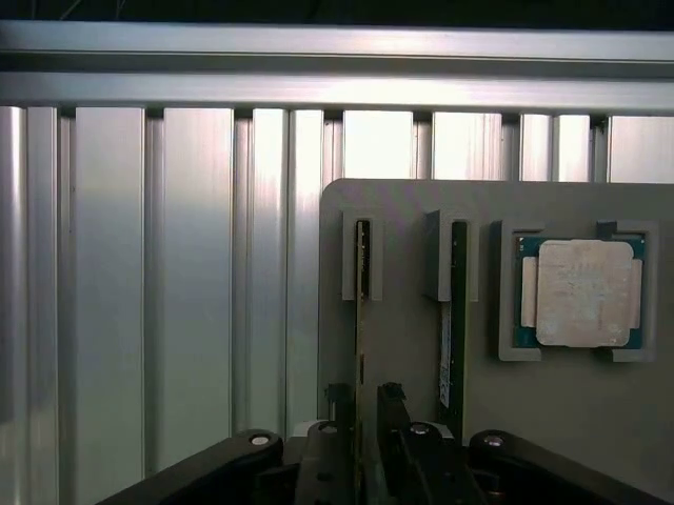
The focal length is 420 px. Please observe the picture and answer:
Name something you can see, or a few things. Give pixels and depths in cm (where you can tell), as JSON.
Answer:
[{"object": "processor", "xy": [576, 293], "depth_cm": 16.6}, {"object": "ram", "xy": [362, 316]}, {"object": "grey holder", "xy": [421, 199], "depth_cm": 17.9}]

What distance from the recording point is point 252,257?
0.186 m

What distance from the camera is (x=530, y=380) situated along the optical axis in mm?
179

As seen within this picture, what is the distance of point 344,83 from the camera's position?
0.185 meters

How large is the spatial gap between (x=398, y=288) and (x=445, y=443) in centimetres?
8.4

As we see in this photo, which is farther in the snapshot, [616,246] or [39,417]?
[39,417]

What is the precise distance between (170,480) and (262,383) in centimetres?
10.4

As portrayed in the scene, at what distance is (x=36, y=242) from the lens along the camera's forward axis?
186mm

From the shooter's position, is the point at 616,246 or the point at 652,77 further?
the point at 652,77

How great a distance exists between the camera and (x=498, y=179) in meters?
0.185

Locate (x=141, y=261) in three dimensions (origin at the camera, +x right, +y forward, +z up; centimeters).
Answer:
(-8.7, 18.5, -0.2)

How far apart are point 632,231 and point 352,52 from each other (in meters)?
0.141

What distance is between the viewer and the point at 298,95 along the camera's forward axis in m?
0.185

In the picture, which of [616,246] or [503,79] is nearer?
[616,246]

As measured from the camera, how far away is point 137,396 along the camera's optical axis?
186 millimetres

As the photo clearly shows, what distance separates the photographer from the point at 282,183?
7.33 inches

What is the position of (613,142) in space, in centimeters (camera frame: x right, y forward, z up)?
(12.5, 18.5, 5.2)

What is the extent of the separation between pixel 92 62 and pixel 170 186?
6.7 cm
